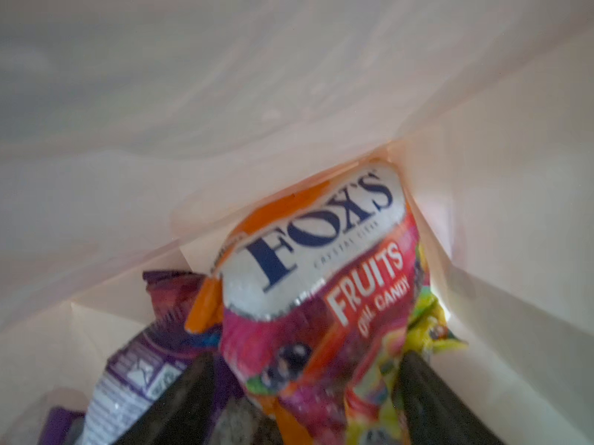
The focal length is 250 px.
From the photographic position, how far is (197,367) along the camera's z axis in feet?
0.278

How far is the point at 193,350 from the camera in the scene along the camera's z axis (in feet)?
0.327

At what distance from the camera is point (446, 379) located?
0.124 metres

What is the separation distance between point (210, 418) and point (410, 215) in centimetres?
10.5

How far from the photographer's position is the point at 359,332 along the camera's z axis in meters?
0.082

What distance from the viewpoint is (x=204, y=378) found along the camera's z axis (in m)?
0.087

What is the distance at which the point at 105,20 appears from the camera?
1.73 inches

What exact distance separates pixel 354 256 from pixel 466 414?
4.8 cm

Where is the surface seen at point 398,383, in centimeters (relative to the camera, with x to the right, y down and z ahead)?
(3.7, 5.4, 8.9)

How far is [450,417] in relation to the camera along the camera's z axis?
6.3 centimetres

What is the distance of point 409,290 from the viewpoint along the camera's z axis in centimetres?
9.3

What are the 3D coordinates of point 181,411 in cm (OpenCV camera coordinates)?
(-3.2, 4.9, 7.2)

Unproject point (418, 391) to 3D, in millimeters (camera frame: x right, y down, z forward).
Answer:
(38, 49, 77)

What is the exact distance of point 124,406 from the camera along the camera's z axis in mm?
97
